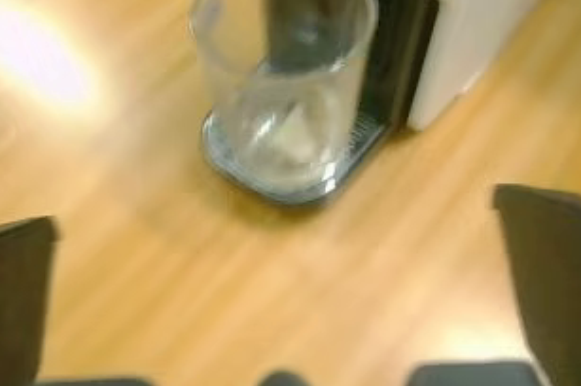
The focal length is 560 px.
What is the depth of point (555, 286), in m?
0.10
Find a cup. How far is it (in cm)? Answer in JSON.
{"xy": [284, 16], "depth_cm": 26.2}
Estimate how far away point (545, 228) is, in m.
0.10
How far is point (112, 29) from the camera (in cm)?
37.0
